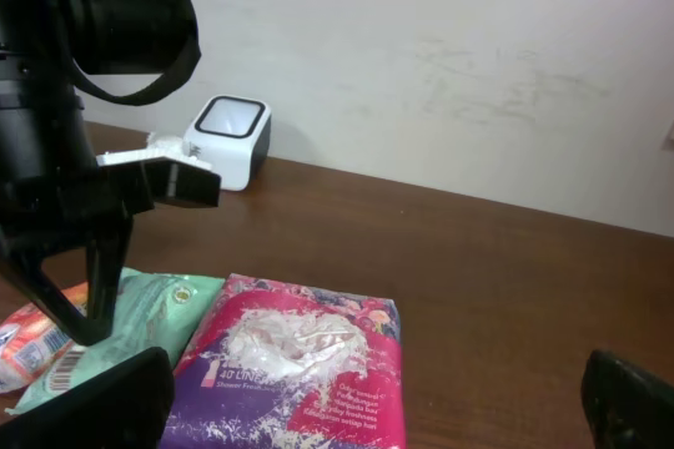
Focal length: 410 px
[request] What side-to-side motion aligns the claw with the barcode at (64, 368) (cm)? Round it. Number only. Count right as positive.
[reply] -18
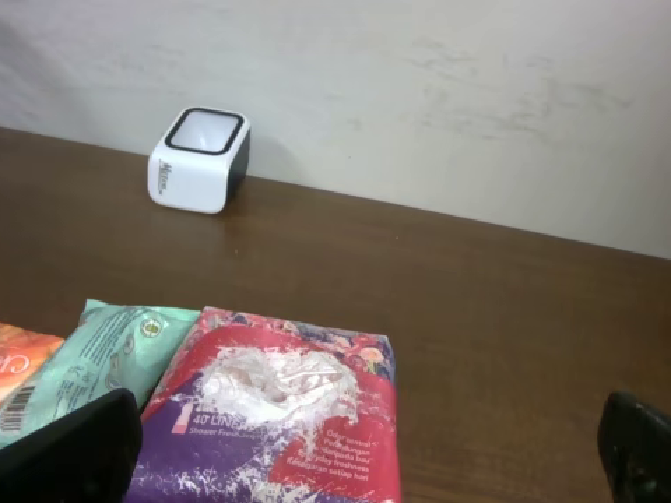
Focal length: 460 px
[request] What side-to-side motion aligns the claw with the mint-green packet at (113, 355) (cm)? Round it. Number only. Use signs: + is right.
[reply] -15
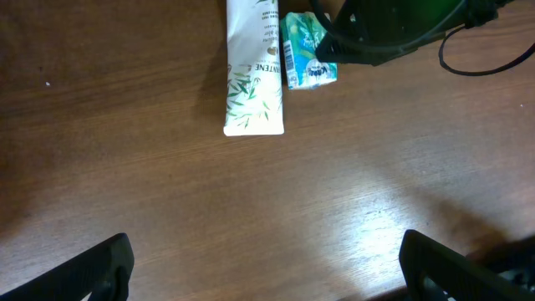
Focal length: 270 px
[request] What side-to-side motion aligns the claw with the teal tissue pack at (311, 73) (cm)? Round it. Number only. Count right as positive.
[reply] 5
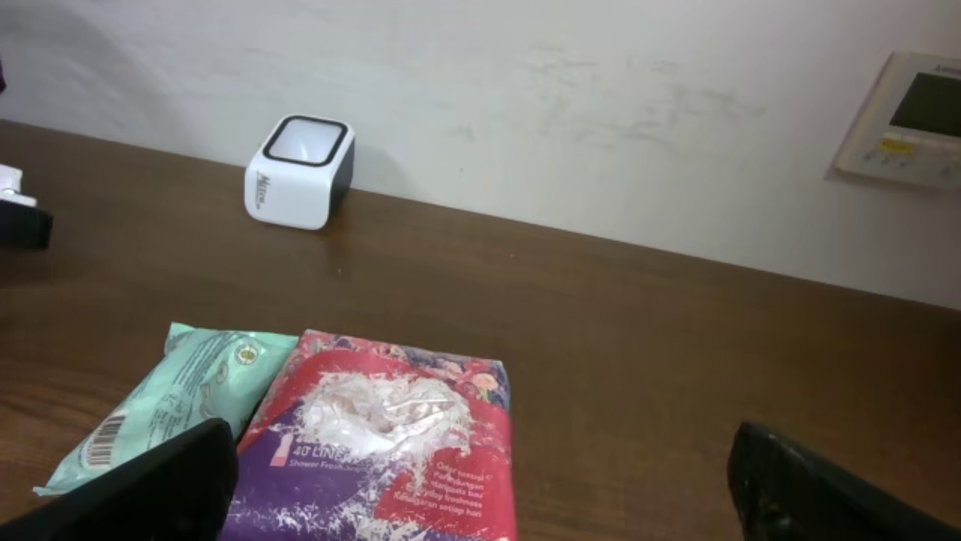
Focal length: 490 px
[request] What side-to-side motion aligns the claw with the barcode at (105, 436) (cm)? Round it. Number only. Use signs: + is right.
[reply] -18
